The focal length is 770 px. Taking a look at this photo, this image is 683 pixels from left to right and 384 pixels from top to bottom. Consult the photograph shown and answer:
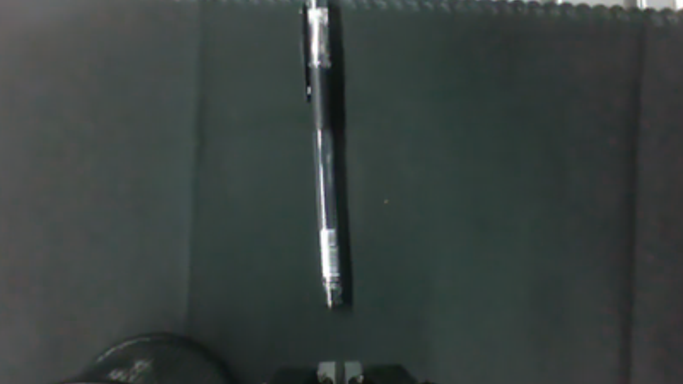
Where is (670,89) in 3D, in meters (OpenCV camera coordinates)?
(0.156, -0.048, 0.362)

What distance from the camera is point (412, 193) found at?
36.4cm

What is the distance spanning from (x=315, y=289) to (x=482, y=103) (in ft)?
0.389

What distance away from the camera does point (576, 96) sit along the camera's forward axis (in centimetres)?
36.3

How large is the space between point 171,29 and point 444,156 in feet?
0.470

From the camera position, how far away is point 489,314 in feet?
1.190

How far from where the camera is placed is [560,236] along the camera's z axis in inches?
14.26

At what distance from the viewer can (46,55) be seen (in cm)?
36.7

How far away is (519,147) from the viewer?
363 millimetres

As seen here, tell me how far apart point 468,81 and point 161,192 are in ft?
0.508

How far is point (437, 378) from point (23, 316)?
0.196m

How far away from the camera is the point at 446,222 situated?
36.3 centimetres

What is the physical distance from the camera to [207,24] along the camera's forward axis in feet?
1.204

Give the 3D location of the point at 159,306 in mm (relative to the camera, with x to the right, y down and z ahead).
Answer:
(-85, 53, 366)

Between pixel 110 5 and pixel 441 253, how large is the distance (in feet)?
0.644

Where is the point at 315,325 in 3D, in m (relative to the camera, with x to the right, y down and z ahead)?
(-0.012, 0.062, 0.364)

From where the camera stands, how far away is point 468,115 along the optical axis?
0.364 meters

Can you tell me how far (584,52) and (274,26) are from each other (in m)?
0.148
